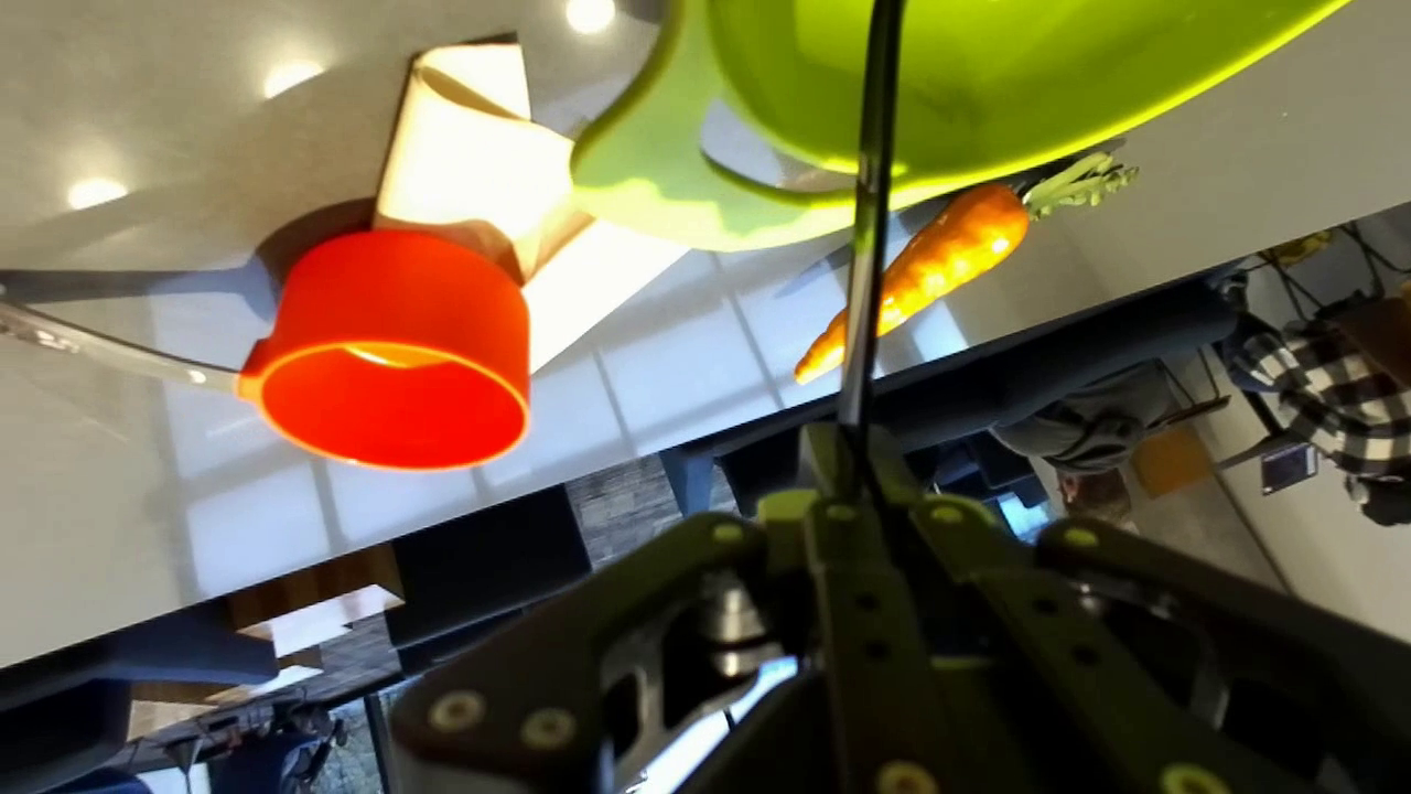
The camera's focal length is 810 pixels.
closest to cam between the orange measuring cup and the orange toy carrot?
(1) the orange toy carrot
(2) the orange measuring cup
(2) the orange measuring cup
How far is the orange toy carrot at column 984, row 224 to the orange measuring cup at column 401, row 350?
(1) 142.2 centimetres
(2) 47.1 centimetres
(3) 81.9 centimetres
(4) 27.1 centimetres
(4) 27.1 centimetres
